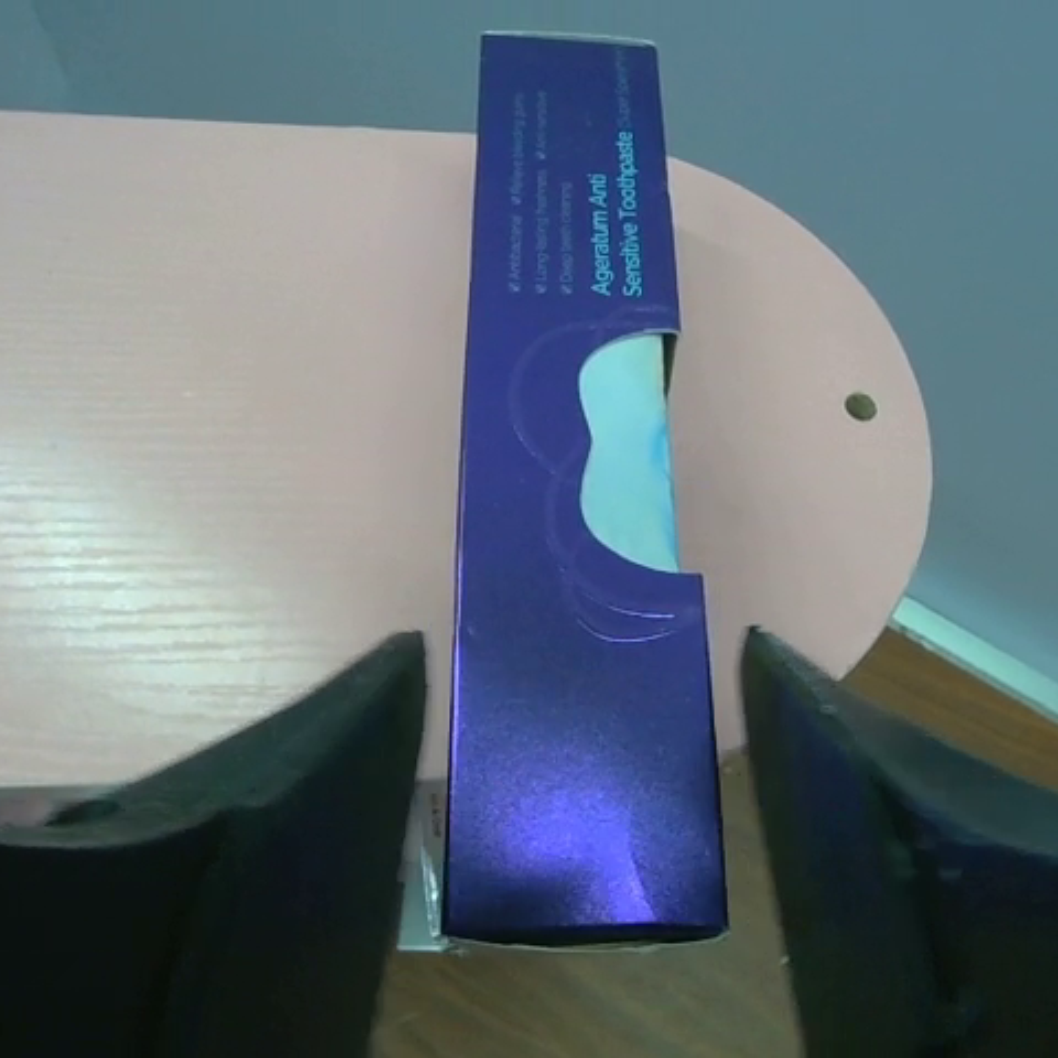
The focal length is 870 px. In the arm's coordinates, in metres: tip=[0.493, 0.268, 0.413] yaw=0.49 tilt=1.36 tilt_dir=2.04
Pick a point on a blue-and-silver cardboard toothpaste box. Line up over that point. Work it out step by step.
Blue-and-silver cardboard toothpaste box: pixel (585, 776)
Where the gripper would land: (582, 646)
Gap right in the picture ~ 0.000 m
Gap up in the picture ~ -0.026 m
Picture right, in the arm's axes = (cos(yaw), sin(yaw)) = (cos(0.49), sin(0.49)) = (0.882, 0.471)
Picture up, in the arm's axes = (-sin(yaw), cos(yaw)) = (-0.471, 0.882)
Move = gap right * picture right + gap up * picture up = 0.000 * (0.882, 0.471) + (-0.026) * (-0.471, 0.882) = (0.012, -0.023) m
Goal = tip + move = (0.493, 0.268) + (0.012, -0.023) = (0.505, 0.245) m
Length of the move = sqrt(0.012**2 + (-0.023)**2) = 0.026 m
Lined up already (within 0.02 m)? 0.026 >= 0.02, so no
